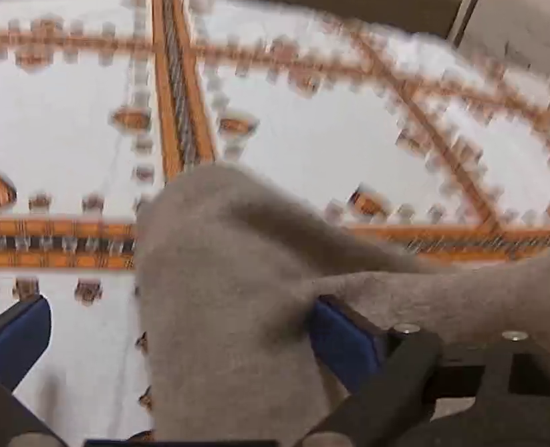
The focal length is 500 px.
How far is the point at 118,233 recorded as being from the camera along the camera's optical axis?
0.213 meters

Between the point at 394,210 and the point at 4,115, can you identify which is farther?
the point at 394,210

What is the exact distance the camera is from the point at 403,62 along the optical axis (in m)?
0.480

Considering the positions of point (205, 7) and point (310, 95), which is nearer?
point (310, 95)

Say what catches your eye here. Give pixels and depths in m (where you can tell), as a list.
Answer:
- heart-patterned bedspread (33, 113): 0.252 m
- white nightstand (521, 13): 0.989 m
- grey fleece pants (228, 287)

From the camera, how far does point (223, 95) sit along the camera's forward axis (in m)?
0.324

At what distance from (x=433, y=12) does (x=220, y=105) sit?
3.397 ft

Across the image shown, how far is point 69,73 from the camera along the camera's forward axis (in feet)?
0.953

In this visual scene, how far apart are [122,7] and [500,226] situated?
34.7 centimetres

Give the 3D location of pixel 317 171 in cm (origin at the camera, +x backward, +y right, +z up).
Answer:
(-29.4, 2.6, 3.0)

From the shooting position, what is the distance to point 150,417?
160 millimetres

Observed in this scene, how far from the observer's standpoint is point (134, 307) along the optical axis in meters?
0.189

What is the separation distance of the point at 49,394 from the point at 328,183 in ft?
0.630

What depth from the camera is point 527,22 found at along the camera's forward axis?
976mm

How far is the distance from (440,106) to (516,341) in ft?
1.204

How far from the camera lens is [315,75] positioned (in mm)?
389

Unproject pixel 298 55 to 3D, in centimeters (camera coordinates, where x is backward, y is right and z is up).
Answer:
(-40.9, 2.3, 14.2)

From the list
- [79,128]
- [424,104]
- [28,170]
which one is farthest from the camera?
[424,104]
